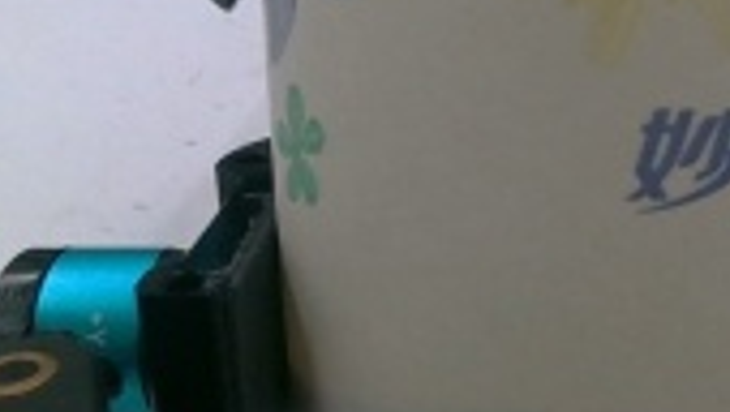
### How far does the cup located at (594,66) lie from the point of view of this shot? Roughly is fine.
7 centimeters

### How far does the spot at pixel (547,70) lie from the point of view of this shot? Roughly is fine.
7 centimeters

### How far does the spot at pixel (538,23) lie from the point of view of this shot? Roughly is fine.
7 centimeters

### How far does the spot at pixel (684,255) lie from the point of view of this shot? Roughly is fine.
7 centimeters

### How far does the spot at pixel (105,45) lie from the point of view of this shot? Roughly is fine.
41 centimeters

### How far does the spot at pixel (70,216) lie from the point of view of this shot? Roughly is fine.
31 centimeters

